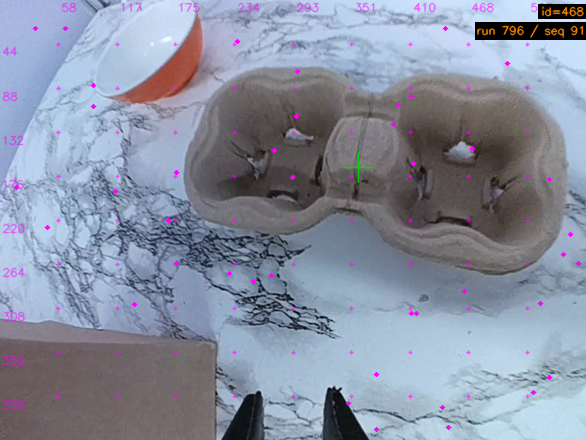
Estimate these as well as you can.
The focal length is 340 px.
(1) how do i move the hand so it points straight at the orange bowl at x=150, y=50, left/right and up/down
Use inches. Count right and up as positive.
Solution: [-5.6, 5.0]
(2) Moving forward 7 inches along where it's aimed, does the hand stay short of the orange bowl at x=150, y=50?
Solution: Yes
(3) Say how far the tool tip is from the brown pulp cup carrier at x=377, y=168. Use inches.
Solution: 4.6
